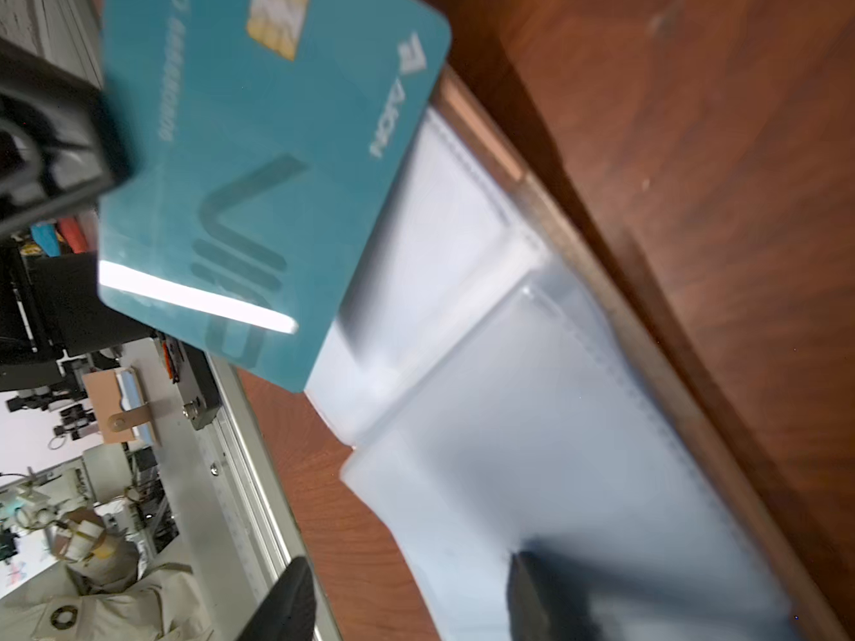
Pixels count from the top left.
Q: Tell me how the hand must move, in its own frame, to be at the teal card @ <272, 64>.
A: left 2.6 cm, up 9.4 cm and forward 2.3 cm
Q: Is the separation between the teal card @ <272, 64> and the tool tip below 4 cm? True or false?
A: false
